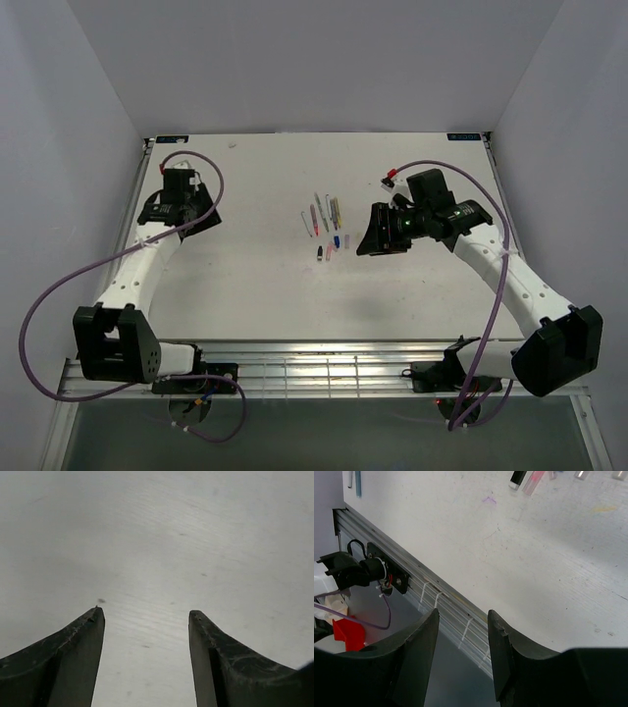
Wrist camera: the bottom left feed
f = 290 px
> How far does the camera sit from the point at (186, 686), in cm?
32.1 centimetres
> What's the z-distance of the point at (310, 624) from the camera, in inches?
13.0 inches
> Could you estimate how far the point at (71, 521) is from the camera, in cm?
26.3 centimetres
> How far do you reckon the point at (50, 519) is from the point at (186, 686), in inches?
8.7 inches
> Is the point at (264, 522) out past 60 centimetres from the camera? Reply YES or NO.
NO
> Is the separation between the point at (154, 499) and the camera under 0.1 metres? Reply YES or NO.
NO
